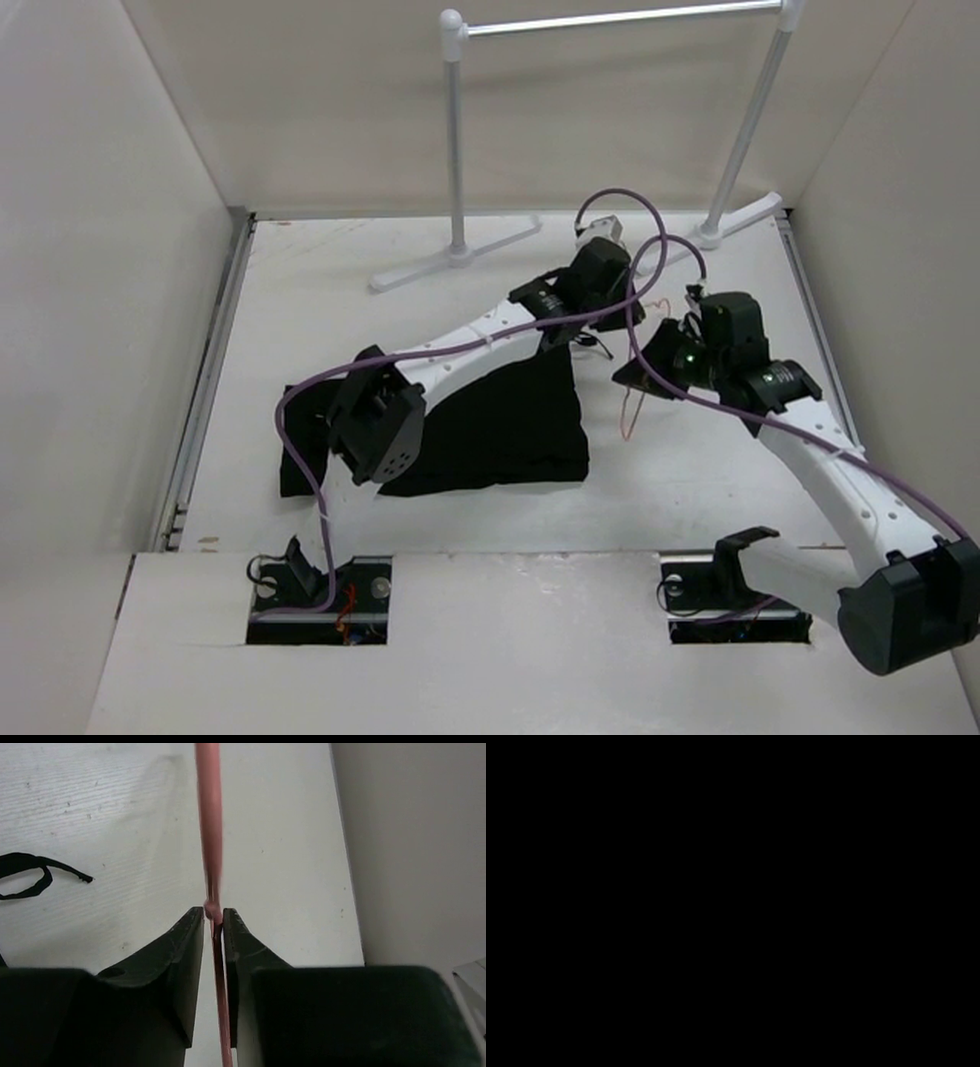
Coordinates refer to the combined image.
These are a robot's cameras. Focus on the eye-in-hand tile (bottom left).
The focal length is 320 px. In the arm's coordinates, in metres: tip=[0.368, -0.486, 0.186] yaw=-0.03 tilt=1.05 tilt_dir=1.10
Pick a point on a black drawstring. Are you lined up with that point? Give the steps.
Black drawstring: at (17, 879)
Spot straight below the gripper: (109, 899)
Offset right in the picture ≈ -0.072 m
Offset up in the picture ≈ 0.018 m
Picture right, in the arm's axes = (cos(yaw), sin(yaw)) = (cos(-0.03), sin(-0.03)) = (1.000, -0.030)
Picture up, in the arm's axes = (-sin(yaw), cos(yaw)) = (0.030, 1.000)
Move = offset right × picture right + offset up × picture up = -0.072 × (1.000, -0.030) + 0.018 × (0.030, 1.000) = (-0.071, 0.020) m
Target = tip + move = (0.368, -0.486) + (-0.071, 0.020) = (0.297, -0.466) m
Distance to move = √((-0.071)² + 0.020²) = 0.074 m
Lined up (within 0.02 m)? 0.074 ≥ 0.02, so no
